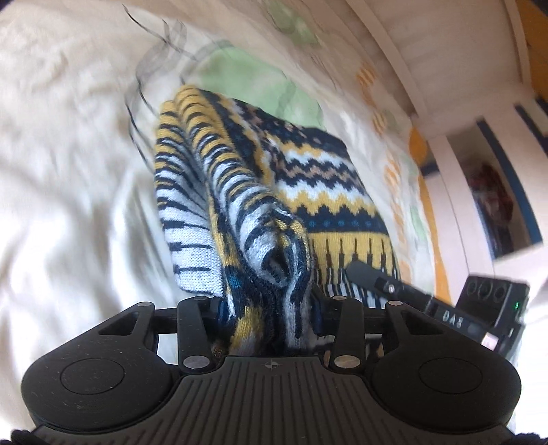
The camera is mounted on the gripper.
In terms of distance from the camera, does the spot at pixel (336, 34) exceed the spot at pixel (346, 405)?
Yes.
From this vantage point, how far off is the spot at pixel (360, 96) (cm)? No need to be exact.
70 centimetres.
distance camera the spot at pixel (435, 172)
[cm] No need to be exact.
105 centimetres.
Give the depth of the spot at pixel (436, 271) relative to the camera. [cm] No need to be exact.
76 centimetres.
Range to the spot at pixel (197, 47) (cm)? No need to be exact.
21 centimetres.
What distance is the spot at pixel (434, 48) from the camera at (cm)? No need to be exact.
79 centimetres.
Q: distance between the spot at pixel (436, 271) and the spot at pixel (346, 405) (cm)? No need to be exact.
92 centimetres.
